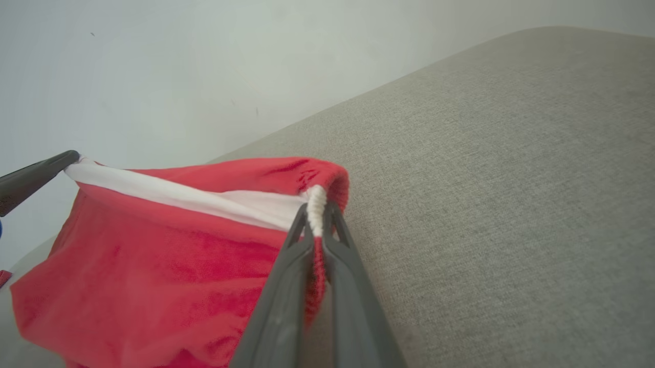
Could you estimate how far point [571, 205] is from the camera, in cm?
around 12.6 centimetres
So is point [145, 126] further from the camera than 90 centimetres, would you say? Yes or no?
no
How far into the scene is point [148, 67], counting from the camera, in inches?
around 18.8 inches
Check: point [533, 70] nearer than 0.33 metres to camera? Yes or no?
yes
